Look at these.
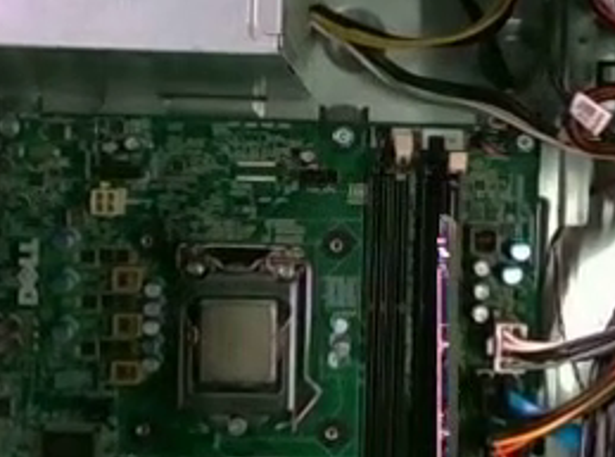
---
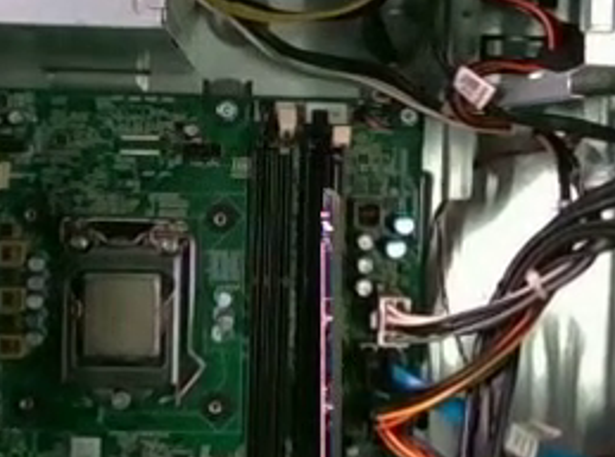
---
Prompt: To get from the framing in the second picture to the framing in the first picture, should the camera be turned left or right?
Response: left

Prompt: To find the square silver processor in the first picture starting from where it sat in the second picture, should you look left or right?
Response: right

